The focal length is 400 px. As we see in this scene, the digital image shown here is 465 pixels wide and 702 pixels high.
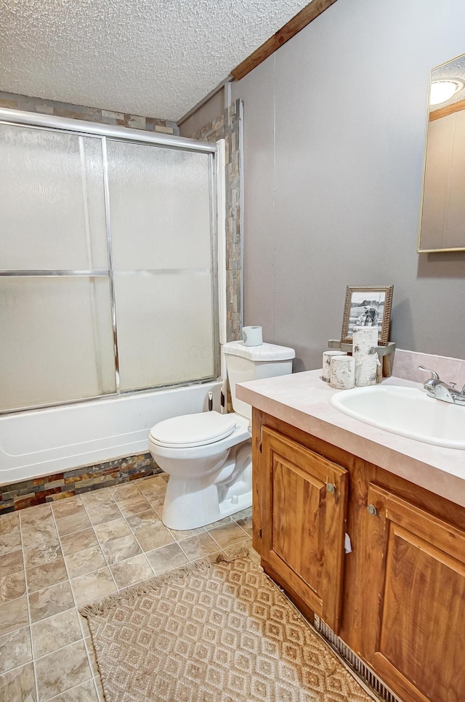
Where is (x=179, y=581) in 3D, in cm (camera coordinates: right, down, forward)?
(-21, 94, 162)

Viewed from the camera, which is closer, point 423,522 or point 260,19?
point 423,522

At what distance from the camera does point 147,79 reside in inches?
90.5

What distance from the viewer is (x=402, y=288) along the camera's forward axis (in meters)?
1.46

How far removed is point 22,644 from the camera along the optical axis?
4.46 feet

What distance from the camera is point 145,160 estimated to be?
2408mm

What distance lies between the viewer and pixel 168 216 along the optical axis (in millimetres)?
2525

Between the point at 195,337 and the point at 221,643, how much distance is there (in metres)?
1.77

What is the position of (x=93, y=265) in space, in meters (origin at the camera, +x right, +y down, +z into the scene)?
(-0.82, -0.50, 2.34)

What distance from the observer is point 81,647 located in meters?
1.34

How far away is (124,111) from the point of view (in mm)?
2760

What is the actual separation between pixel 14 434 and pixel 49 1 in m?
2.02

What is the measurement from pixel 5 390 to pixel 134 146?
5.22 feet

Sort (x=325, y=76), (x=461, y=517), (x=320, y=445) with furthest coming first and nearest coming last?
(x=325, y=76), (x=320, y=445), (x=461, y=517)

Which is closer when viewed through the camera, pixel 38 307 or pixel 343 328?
pixel 343 328

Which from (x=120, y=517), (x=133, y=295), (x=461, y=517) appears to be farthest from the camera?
(x=133, y=295)

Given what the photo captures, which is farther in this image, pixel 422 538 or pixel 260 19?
pixel 260 19

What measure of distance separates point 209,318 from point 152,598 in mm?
1692

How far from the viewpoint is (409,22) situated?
4.42 ft

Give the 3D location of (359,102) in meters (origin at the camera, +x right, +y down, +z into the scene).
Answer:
(0.50, -0.98, 1.57)

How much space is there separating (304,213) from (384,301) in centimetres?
67

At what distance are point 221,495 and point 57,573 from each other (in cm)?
83

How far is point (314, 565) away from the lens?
1225mm
